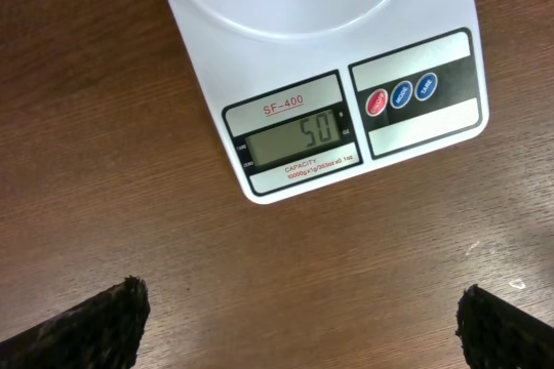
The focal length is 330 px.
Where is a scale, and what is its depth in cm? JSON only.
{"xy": [344, 85], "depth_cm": 18.3}
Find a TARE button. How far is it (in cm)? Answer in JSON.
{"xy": [376, 103], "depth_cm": 18.7}
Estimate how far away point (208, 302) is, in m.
0.231
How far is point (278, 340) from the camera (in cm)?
23.9
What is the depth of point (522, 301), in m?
0.239
